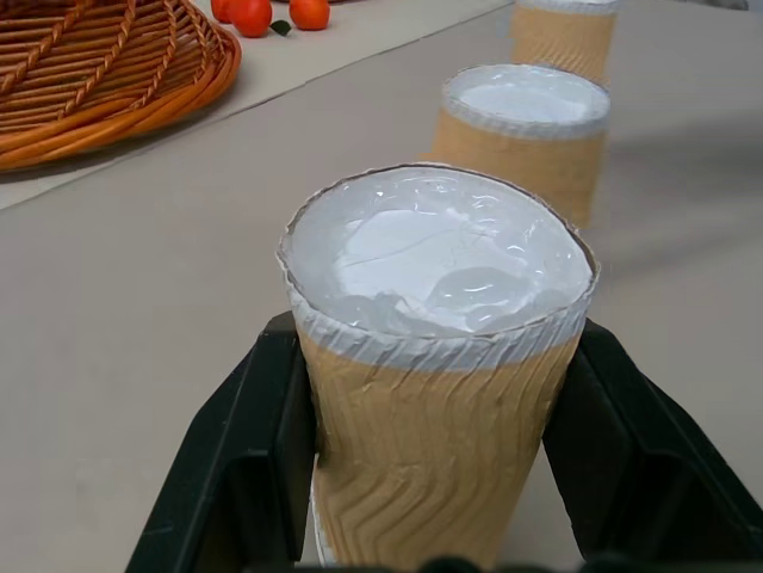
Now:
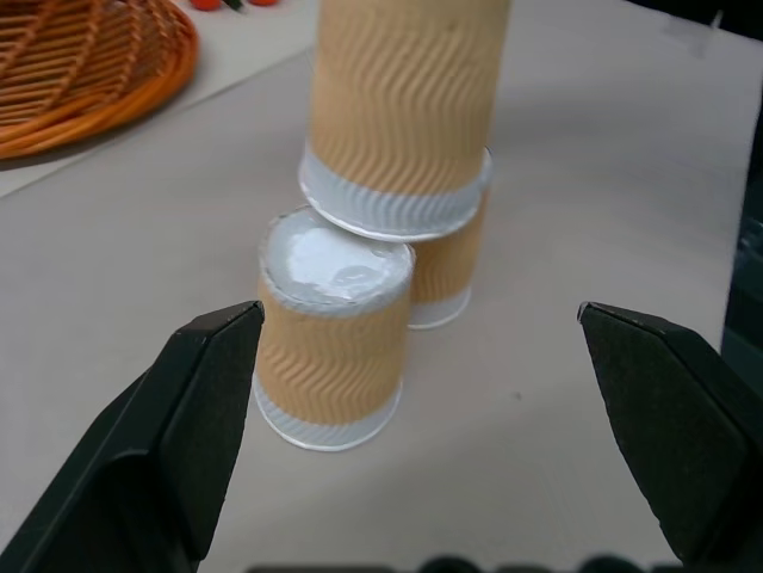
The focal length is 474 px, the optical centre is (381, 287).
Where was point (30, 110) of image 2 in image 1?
[48, 114]
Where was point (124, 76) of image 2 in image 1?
[156, 81]
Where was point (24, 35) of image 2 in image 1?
[49, 35]
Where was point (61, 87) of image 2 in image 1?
[84, 89]
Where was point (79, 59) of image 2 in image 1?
[107, 60]
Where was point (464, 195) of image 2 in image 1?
moved
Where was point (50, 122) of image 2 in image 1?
[70, 126]
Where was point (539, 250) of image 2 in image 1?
[658, 256]
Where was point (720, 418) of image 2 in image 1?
on the gripper
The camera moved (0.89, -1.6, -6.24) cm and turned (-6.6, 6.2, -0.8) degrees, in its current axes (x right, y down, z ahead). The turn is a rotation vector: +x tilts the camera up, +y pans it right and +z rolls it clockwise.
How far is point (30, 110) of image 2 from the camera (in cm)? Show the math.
Match in image 1: (48, 114)
Lens distortion: small
With the camera's turn undone = (48, 114) rotated by (6.6, -6.2, 0.8) degrees = (-54, 24)
Disparity in y = 24 - 110 = -86 px
Pixels from centre = 24 - 287 = -263 px
Depth = (focal length * move down - pixels from centre * move ahead) / disparity = (474 * (-1.6) - (-263) * (-6.24)) / (-86) = (-758.4 - 1641.12) / (-86) = -2399.52 / (-86) = 27.9 cm
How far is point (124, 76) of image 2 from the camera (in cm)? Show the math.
Match in image 1: (156, 81)
Lens distortion: small
With the camera's turn undone = (156, 81) rotated by (6.6, -6.2, 0.8) degrees = (76, -8)
Disparity in y = -8 - 76 = -84 px
Pixels from centre = -8 - 287 = -295 px
Depth = (focal length * move down - pixels from centre * move ahead) / disparity = (474 * (-1.6) - (-295) * (-6.24)) / (-84) = (-758.4 - 1840.8) / (-84) = -2599.2 / (-84) = 30.9 cm
